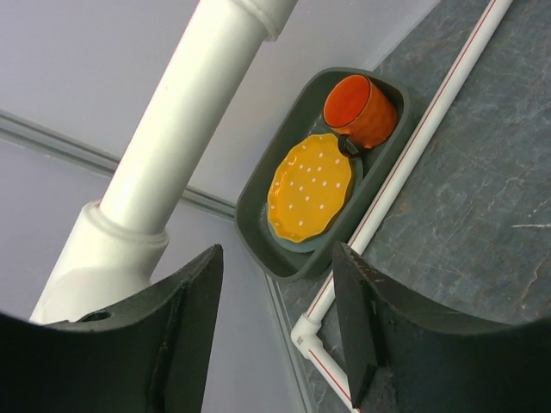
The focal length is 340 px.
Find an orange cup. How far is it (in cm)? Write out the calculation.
Location: (358, 112)
Opposite edges: (341, 81), (376, 145)
Size in pixels = sqrt((376 - 341)**2 + (145 - 81)**2) = 73 px
Physical size ~ 11.3 cm
Distance from the camera = focal length * physical size / size in pixels = 340 * 11.3 / 73 = 52.6 cm
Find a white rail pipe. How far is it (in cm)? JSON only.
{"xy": [308, 323], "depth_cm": 50.0}
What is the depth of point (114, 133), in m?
0.582
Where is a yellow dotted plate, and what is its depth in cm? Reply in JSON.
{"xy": [308, 193], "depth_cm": 58.4}
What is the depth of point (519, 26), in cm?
43.6
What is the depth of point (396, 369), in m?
0.069
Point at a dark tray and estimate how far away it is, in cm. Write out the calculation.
Location: (284, 266)
Opposite edges: (263, 268), (378, 76)
Size in pixels = sqrt((378 - 263)**2 + (268 - 76)**2) = 224 px
Physical size ~ 34.8 cm
Distance from the camera = focal length * physical size / size in pixels = 340 * 34.8 / 224 = 52.8 cm
